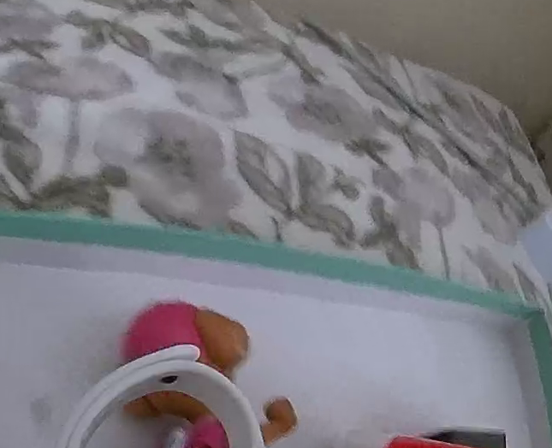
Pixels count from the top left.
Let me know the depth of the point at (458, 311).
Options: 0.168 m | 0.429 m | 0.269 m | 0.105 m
0.269 m

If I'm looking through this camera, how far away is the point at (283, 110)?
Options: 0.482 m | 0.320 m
0.320 m

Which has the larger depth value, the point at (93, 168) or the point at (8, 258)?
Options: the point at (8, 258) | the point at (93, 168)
the point at (93, 168)

